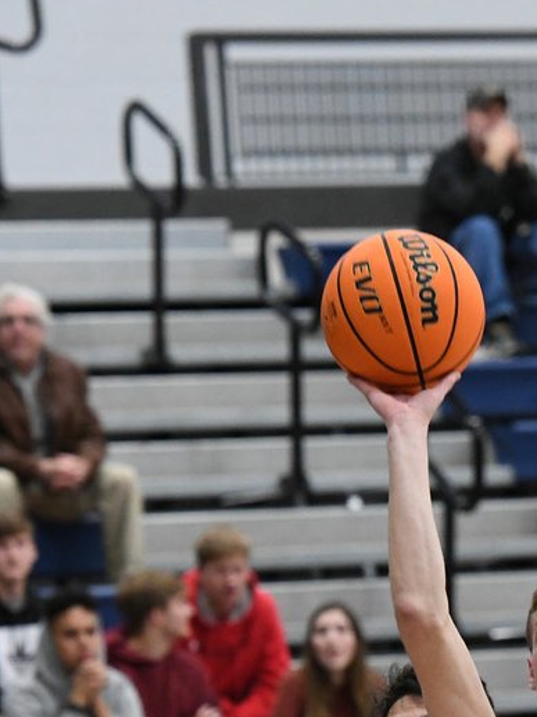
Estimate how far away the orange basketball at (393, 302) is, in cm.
649.1
